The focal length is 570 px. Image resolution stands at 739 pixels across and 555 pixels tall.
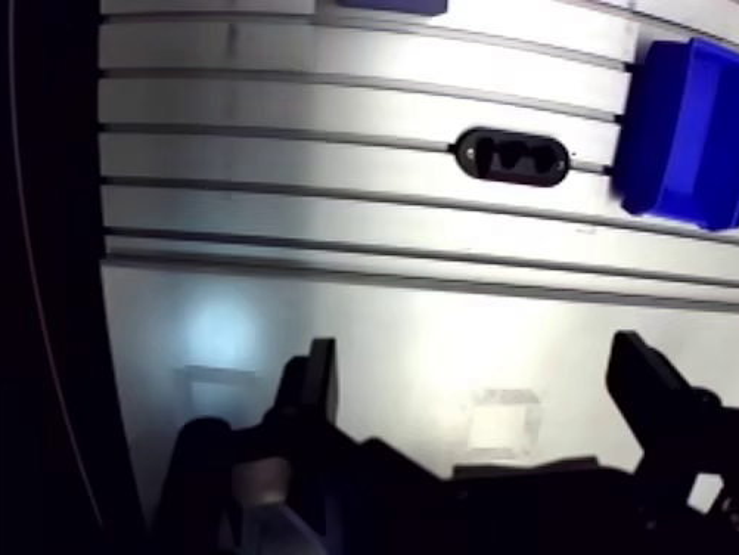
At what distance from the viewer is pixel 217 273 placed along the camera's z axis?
0.509 m

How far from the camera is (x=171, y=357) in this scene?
1.785 feet

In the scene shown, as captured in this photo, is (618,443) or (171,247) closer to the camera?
(171,247)

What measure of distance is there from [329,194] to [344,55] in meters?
0.124

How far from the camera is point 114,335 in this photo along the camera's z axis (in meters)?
0.530

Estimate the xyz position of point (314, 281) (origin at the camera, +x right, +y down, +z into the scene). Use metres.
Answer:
(-0.049, 0.003, 0.514)

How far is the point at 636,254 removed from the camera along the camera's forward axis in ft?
1.722

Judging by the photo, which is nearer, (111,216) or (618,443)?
(111,216)

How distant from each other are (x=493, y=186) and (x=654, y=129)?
15.5 centimetres

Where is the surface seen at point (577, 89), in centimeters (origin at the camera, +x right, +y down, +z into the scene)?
(18.4, -16.7, 45.8)

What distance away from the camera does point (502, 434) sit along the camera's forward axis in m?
0.600

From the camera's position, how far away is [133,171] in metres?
0.478

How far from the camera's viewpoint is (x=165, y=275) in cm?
50.6

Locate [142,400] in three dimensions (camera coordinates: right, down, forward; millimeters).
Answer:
(-244, 132, 565)

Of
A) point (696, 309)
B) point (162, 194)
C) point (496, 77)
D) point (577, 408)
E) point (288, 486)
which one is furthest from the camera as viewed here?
point (577, 408)

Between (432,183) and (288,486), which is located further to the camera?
(432,183)

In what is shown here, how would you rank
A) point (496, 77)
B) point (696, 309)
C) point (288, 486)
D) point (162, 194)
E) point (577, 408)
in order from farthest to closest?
point (577, 408)
point (696, 309)
point (162, 194)
point (496, 77)
point (288, 486)

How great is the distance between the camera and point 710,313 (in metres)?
0.541

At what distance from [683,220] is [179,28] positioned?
1.592 ft

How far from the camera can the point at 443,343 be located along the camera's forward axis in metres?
0.549

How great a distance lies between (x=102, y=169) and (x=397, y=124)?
27.0 centimetres

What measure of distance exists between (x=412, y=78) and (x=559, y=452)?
0.447 metres
